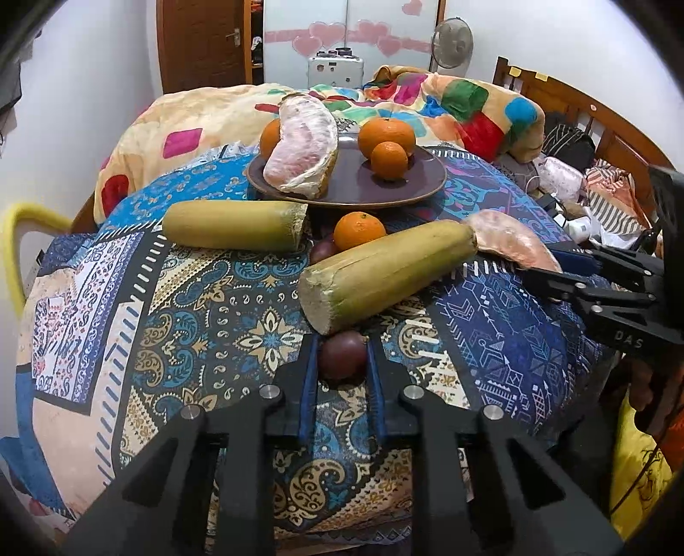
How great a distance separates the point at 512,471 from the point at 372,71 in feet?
7.53

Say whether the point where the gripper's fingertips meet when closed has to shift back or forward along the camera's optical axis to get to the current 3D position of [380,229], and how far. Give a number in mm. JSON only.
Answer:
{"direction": "forward", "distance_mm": 31}

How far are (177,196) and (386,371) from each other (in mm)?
270

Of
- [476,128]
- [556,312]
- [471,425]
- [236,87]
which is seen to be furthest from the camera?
[236,87]

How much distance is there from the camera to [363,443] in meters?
0.09

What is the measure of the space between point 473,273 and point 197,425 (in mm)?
177

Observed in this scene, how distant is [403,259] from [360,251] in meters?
0.02

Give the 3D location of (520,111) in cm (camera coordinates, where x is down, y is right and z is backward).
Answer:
(-42.9, 46.4, -46.6)

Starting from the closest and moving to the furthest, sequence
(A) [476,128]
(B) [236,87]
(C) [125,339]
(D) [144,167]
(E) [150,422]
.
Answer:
(E) [150,422] < (C) [125,339] < (D) [144,167] < (A) [476,128] < (B) [236,87]

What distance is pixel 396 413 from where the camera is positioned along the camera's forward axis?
7.1 cm

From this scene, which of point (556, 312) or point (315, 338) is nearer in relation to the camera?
point (315, 338)

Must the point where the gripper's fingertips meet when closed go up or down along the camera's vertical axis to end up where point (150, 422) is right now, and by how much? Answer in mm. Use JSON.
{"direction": "down", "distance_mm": 39}

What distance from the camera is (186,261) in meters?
0.17

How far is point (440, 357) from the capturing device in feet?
0.41

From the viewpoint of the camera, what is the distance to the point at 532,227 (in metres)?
0.22

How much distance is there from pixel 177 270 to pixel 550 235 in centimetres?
34.6

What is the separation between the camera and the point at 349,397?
0.11 m

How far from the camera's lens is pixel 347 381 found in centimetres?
11.7

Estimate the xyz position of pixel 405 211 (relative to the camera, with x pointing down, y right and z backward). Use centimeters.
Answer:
(-5.4, 5.3, -21.5)

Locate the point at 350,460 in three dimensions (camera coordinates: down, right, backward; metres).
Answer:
(0.075, 0.003, -0.088)

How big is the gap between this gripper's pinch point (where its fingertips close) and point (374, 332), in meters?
0.02

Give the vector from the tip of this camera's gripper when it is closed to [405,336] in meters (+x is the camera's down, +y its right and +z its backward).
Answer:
(-0.003, 0.033, -0.003)

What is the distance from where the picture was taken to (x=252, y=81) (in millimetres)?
1507

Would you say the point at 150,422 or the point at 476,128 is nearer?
the point at 150,422

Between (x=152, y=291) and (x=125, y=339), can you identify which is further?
(x=152, y=291)

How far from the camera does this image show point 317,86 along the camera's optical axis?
91.2 cm

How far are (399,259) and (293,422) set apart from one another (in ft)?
0.30
